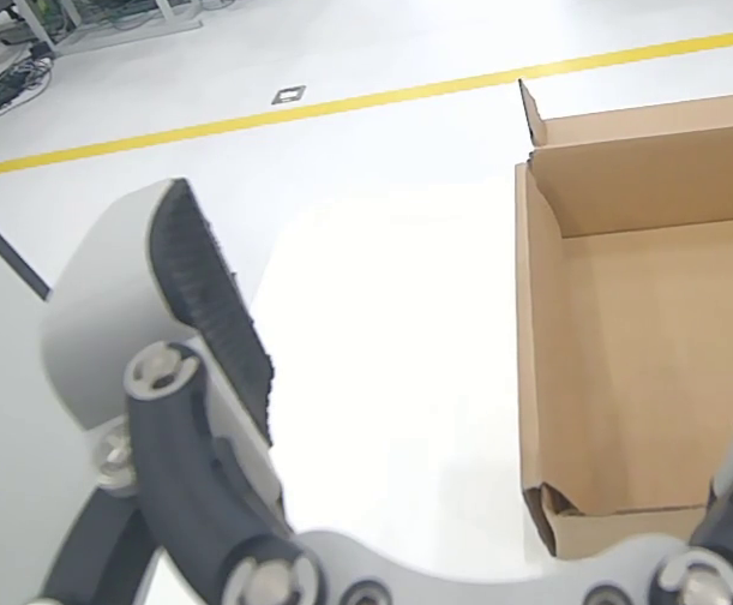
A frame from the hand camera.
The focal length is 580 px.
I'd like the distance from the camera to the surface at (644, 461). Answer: Approx. 26.3cm.
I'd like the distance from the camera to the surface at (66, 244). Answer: Approx. 208.2cm.
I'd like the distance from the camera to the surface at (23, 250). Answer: Approx. 214.0cm.
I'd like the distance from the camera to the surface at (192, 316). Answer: Approx. 10.4cm.
